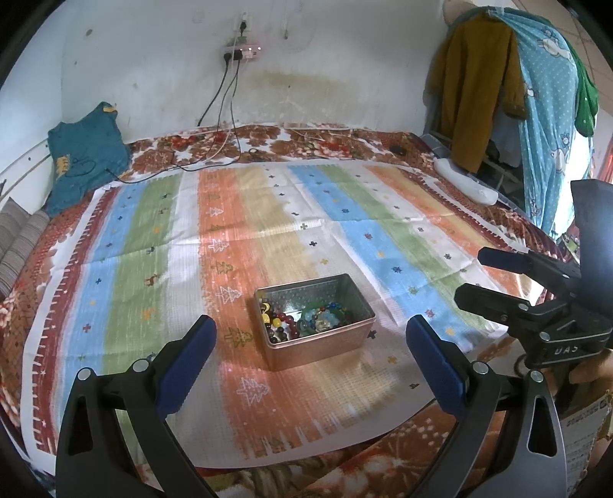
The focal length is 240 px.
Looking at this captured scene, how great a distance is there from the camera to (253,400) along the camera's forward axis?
0.233m

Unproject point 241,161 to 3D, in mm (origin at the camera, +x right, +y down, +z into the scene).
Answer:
(-257, -339, 803)

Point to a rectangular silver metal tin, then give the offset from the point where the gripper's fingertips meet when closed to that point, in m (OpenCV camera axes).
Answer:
[315, 315], offset (0.007, 0.061, 0.221)

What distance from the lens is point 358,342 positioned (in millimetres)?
305

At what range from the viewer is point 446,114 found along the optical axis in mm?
1012

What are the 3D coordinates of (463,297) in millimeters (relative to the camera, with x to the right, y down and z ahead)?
(96, 28, 124)

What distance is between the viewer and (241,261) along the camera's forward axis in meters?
0.427

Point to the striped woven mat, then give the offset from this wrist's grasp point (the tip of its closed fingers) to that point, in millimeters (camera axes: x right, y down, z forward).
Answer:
(245,215), offset (-154, -125, 411)

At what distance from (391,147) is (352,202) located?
689 mm

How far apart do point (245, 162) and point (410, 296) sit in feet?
2.325

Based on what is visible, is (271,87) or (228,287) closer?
(228,287)

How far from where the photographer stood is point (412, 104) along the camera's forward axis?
3.747ft

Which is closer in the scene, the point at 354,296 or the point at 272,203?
the point at 354,296

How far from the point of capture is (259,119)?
39.12 inches

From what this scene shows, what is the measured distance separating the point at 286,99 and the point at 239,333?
1.079 meters

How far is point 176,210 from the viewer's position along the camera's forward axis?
516 millimetres

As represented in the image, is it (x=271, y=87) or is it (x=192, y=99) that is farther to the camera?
(x=271, y=87)

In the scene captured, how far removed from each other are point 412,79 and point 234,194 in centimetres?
126.4

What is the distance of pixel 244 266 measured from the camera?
41.8 cm
